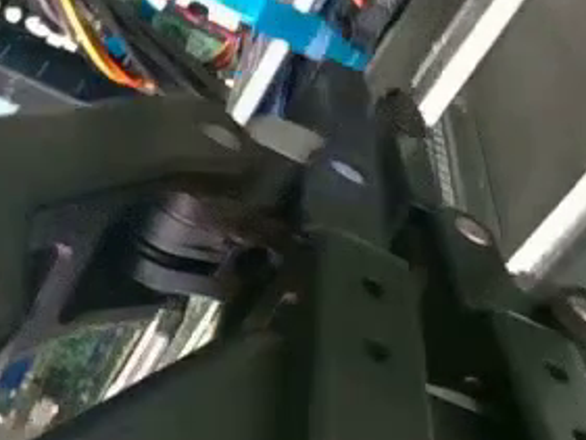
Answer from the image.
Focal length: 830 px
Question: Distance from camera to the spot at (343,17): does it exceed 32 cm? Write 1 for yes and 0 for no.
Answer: 0

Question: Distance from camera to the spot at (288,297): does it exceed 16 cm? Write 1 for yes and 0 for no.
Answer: 0

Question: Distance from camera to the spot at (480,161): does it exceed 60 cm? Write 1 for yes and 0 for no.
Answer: 0

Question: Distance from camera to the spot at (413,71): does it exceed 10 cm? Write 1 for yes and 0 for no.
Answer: 1

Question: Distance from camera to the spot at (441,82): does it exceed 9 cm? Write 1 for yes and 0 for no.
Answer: 1

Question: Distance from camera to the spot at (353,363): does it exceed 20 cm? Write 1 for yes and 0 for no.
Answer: 0

